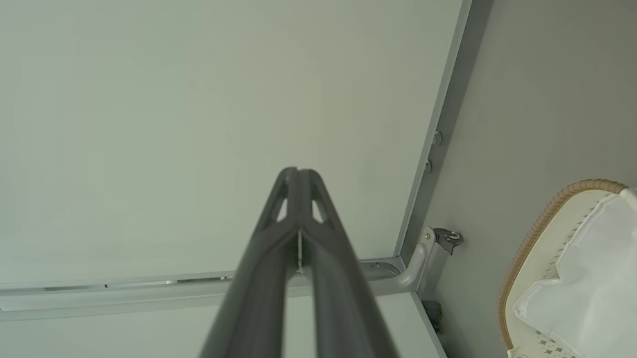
Relative to the camera, is the point at (35,124) farther off than the point at (389,227)? Reply YES or NO.

NO

Which object lies further away from the lens, the point at (82,131) or the point at (629,235)?

The point at (82,131)

Which is nearer in depth, the point at (484,106) or the point at (529,120)?

The point at (529,120)

